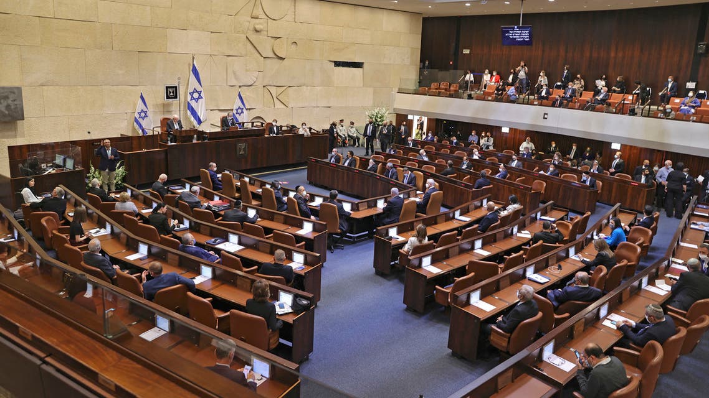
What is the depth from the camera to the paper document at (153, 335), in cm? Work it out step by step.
Edges: (139, 336), (166, 332)
Actual size across the view ≈ 16.8 cm
Size in the image = √((166 - 139)² + (336 - 332)²) = 27 px
Focal length ≈ 520 px
Distance = focal length × actual size / size in the image = 520 × 16.8 / 27 = 323.6 cm
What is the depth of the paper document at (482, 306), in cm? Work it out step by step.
Edges: (471, 303), (495, 307)
Actual size across the view ≈ 31.9 cm
Size in the image = √((495 - 471)² + (307 - 303)²) = 24 px
Distance = focal length × actual size / size in the image = 520 × 31.9 / 24 = 691.2 cm
